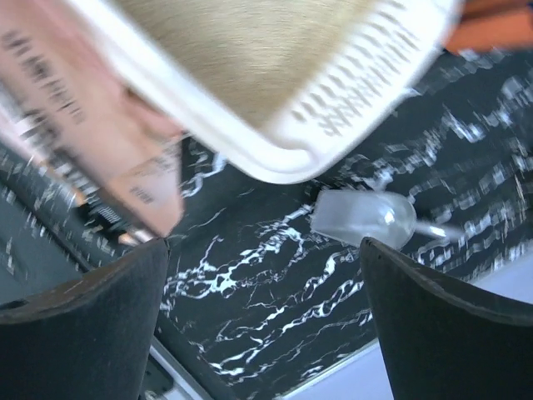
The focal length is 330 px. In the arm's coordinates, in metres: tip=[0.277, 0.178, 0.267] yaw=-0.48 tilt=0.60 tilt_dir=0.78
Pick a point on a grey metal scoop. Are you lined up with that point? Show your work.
Grey metal scoop: at (346, 216)
Where the gripper would land if lowered straight down: (223, 156)
Error right in the image: about 0.159 m
Error up in the image: about -0.085 m
Image right, in the arm's axes = (cos(yaw), sin(yaw)) = (cos(-0.48), sin(-0.48)) = (0.887, -0.462)
Image up, in the arm's axes = (-sin(yaw), cos(yaw)) = (0.462, 0.887)
Move = error right * image right + error up * image up = 0.159 * (0.887, -0.462) + (-0.085) * (0.462, 0.887) = (0.102, -0.149) m
Goal = tip + move = (0.277, 0.178) + (0.102, -0.149) = (0.379, 0.029) m
Length of the move = sqrt(0.102^2 + (-0.149)^2) = 0.181 m
Lined up (within 0.02 m)? 0.181 >= 0.02, so no
